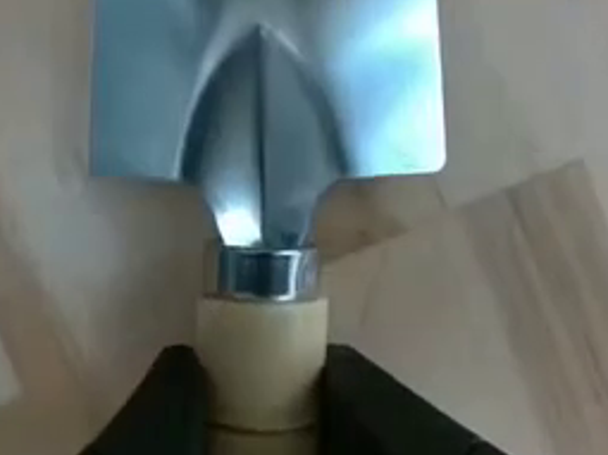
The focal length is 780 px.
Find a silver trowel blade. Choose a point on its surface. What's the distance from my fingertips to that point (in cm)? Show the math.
Where the fingertips would meet: at (274, 390), depth ≈ 10.9 cm
Silver trowel blade: at (263, 39), depth ≈ 9.8 cm
Ahead = object depth - fingertip depth = 9.8 - 10.9 = -1.1 cm
Right of the fingertips ≈ -0.2 cm
Down from the fingertips ≈ -4.6 cm
Distance = √(ahead² + right² + down²) = √((-1.1)² + (-0.2)² + (-4.6)²) = 4.7 cm
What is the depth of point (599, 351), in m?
0.108
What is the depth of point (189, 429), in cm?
7.9
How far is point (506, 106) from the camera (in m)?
0.106
